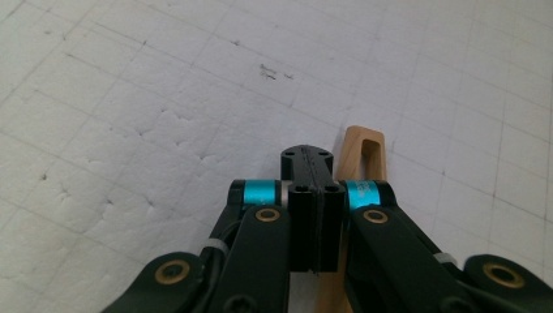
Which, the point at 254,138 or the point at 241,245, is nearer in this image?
the point at 241,245

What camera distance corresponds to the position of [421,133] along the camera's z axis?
0.125m

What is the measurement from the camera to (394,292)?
4.9 centimetres

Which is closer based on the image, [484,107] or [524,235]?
[524,235]

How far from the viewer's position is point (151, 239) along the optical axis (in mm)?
96

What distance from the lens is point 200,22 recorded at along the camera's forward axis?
131 millimetres

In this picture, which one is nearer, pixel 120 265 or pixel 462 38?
pixel 120 265

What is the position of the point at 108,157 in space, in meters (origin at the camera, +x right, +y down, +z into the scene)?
(-0.062, 0.001, 0.104)

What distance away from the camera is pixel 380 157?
9.6 cm

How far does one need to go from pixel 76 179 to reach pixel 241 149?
0.197ft

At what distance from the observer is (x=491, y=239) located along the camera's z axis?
0.112 metres

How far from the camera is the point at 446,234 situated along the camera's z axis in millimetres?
111

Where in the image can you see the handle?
(361, 153)

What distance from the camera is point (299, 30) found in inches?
5.38

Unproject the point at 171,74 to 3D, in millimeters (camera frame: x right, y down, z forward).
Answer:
(-44, -34, 119)

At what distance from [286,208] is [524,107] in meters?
0.140

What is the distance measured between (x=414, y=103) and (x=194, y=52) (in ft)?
0.336

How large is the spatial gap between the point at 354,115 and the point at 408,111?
1.06 inches
